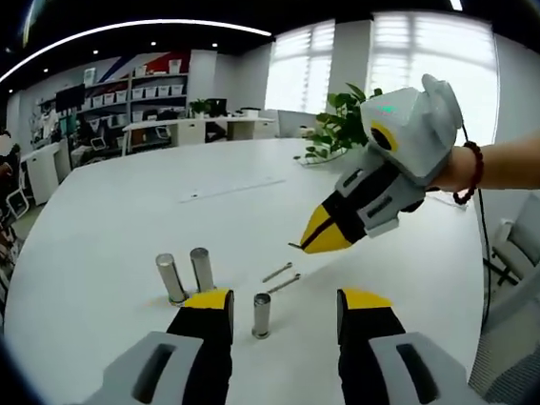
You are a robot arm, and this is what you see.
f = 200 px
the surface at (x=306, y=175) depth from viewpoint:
63.4 cm.
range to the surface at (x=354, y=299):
9.1 cm.
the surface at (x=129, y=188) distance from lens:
44.9 cm.
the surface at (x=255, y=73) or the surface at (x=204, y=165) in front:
The surface at (x=204, y=165).
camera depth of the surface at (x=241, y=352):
15.3 cm.
